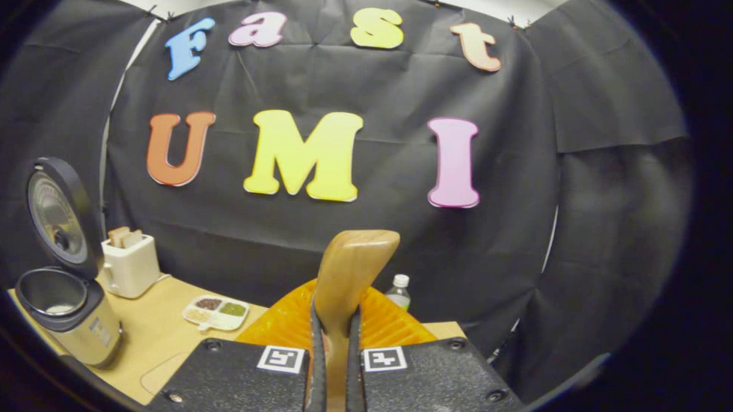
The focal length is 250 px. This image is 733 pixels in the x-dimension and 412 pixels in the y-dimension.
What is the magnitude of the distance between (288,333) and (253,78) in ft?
2.873

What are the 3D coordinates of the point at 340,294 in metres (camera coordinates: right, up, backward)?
(-0.010, -0.043, -0.096)

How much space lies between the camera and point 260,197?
0.690m

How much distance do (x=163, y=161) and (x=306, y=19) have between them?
829 mm

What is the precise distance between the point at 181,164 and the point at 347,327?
2.783 ft

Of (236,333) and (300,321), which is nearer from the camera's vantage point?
(300,321)

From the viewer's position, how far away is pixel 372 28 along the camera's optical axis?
2.164 feet

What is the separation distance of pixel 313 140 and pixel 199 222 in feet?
1.617

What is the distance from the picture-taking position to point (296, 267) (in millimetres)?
706

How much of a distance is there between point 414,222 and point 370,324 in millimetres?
632

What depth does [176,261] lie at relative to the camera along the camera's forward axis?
645 millimetres

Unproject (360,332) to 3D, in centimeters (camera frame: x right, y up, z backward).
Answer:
(0.0, -5.7, -8.4)

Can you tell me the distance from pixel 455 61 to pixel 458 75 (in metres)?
0.074

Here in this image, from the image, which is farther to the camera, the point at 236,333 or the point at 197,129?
the point at 197,129

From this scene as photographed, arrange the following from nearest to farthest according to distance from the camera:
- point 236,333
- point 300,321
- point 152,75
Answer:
point 300,321 → point 236,333 → point 152,75

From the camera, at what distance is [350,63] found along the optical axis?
0.679 meters

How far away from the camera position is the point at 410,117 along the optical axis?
0.699 meters

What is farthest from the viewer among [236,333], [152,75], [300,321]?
[152,75]

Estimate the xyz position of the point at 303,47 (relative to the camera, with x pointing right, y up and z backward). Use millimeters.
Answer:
(-201, 633, -656)

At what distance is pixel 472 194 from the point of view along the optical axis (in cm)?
67.9

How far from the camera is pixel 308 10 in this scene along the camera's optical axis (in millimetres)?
637

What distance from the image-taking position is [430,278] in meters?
0.739

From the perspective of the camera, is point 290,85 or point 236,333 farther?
point 290,85
